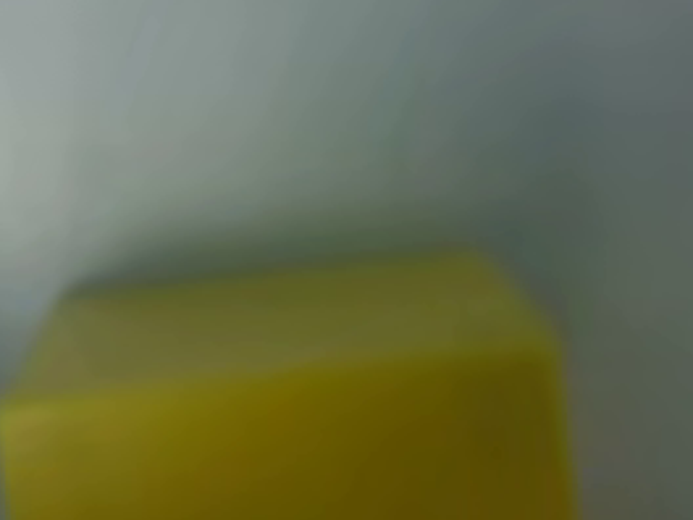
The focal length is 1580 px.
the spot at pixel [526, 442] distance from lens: 11.4 centimetres
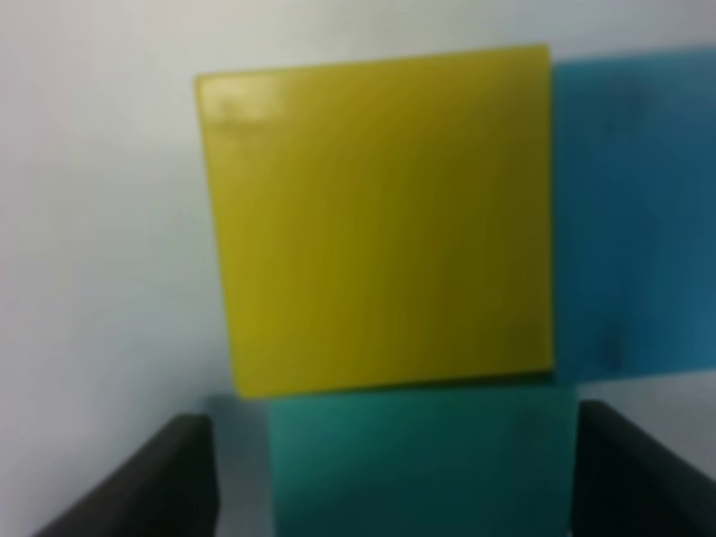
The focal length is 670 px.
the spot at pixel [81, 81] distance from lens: 12.4 centimetres
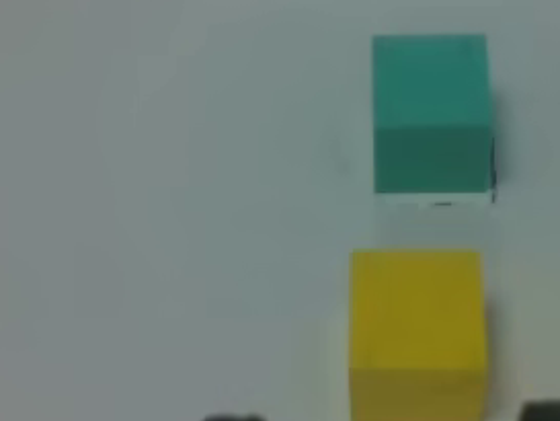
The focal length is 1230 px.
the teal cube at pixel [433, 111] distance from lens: 41.3 centimetres
